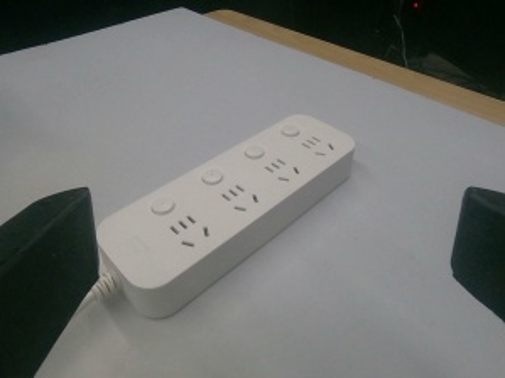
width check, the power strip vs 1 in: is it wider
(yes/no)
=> yes
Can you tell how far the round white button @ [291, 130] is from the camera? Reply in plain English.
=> The photo places the round white button @ [291, 130] at a depth of 12.0 in.
